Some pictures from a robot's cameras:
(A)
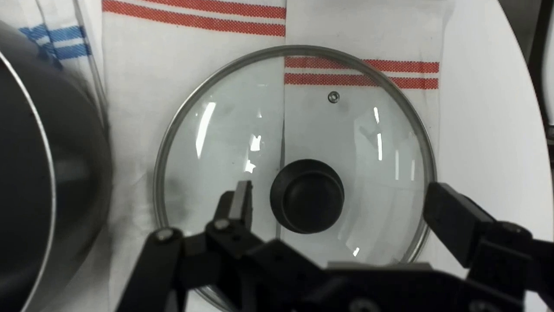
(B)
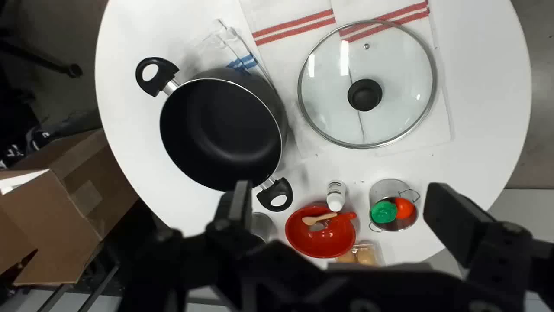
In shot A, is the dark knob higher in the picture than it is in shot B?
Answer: No.
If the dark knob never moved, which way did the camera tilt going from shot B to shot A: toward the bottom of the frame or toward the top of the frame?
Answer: Toward the top of the frame.
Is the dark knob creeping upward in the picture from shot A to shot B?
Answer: Yes.
